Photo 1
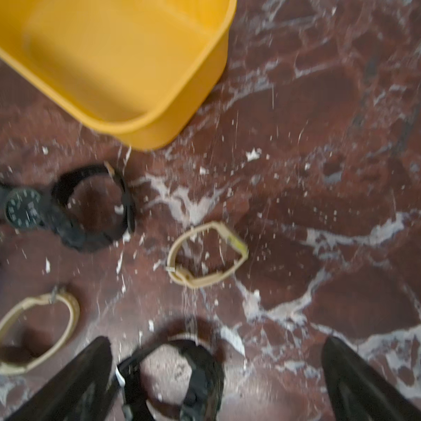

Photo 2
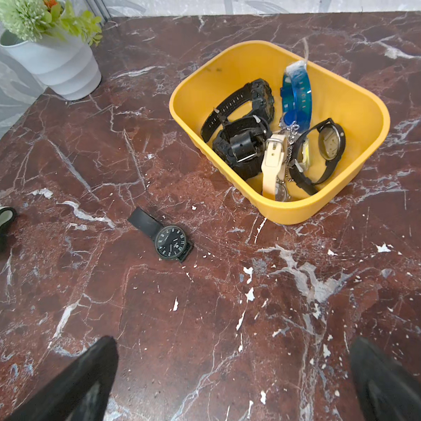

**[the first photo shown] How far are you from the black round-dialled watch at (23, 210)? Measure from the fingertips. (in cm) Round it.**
24

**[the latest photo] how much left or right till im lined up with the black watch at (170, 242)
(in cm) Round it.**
8 to the left

